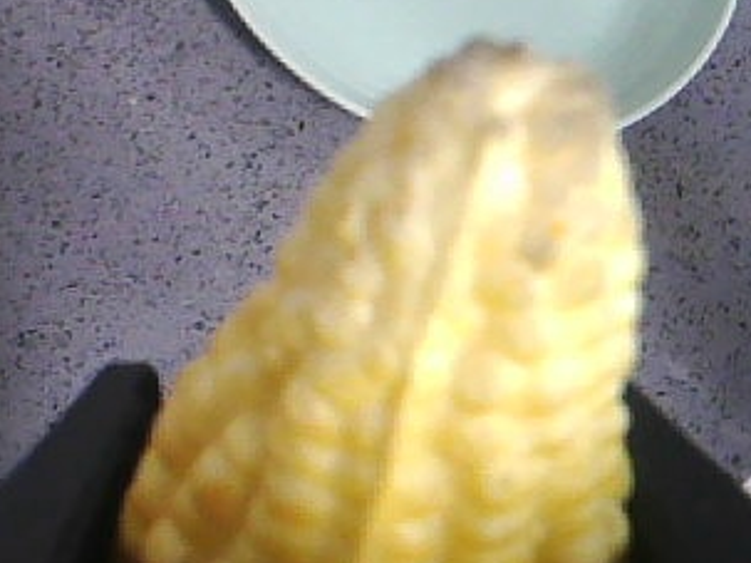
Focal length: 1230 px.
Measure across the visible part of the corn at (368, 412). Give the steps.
True span ≈ 3.5 cm
Edges: (169, 400), (622, 428)
Span in the image = √((622 - 169)² + (428 - 400)²) = 454 px
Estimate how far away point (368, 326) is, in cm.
8.5
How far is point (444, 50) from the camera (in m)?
0.404
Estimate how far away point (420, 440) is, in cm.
8.3
